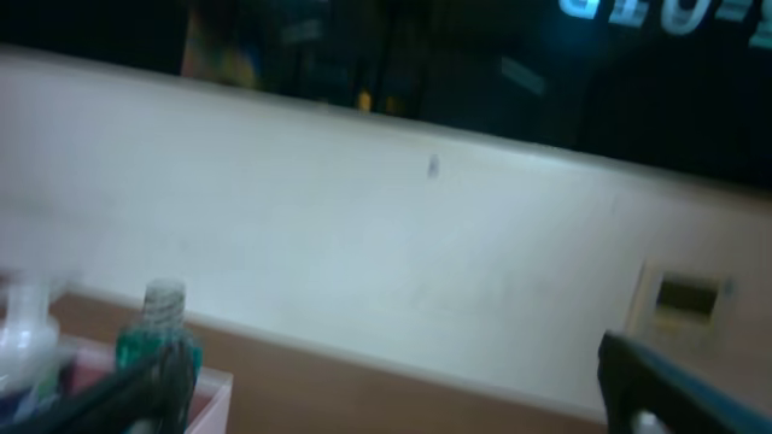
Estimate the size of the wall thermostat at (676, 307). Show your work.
True size ≈ 13.3 cm
Opposite edges: (633, 299), (726, 316)
Apparent size = √((726 − 633)² + (316 − 299)²) = 95 px
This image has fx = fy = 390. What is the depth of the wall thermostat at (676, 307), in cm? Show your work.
Depth = focal length × true size ÷ apparent size = 390 × 13.3 ÷ 95 = 54.6 cm
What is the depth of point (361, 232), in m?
0.626
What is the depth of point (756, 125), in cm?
57.8
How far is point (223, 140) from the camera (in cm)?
63.7
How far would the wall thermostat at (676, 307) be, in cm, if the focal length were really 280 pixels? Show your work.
Depth = focal length × true size ÷ apparent size = 280 × 13.3 ÷ 95 = 39.2 cm
